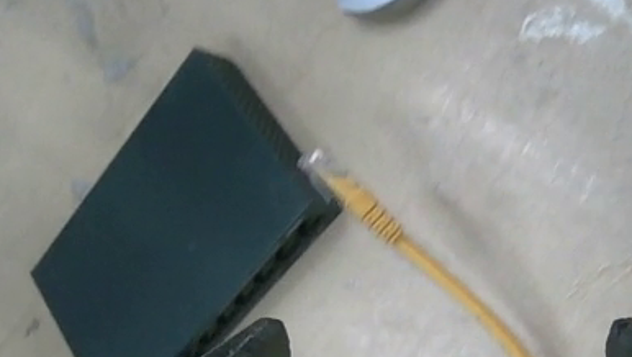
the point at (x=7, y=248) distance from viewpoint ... 0.464 metres
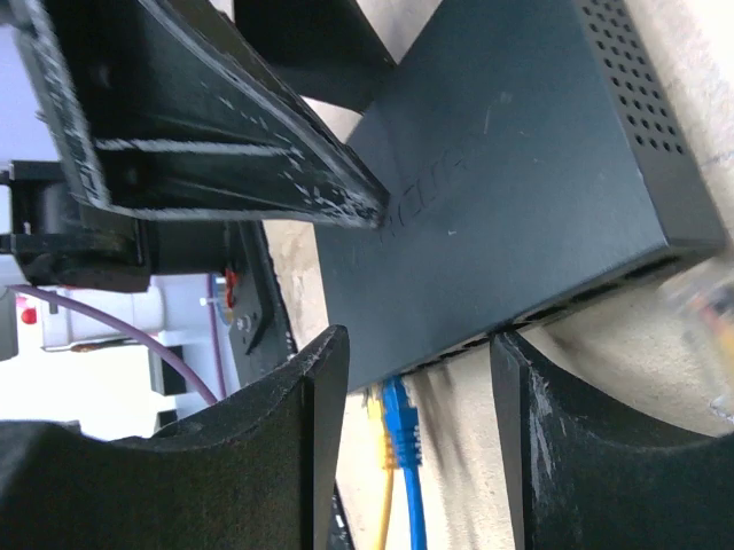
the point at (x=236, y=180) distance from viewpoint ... 0.155 metres
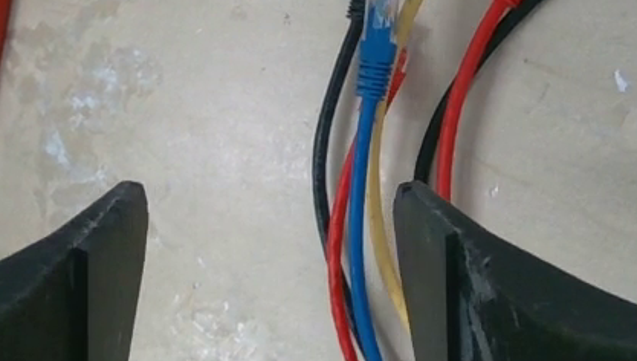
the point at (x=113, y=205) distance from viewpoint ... 0.121 metres
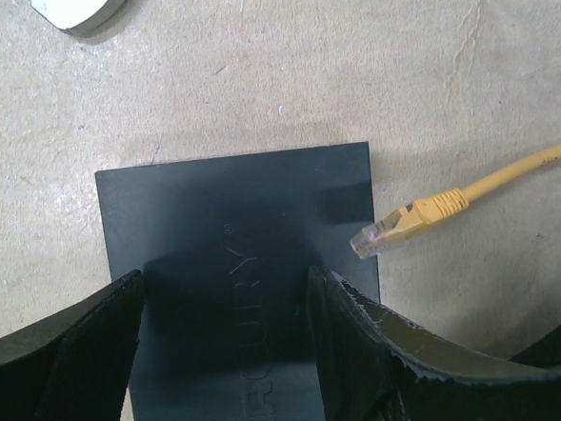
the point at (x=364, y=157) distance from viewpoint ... 0.154 metres
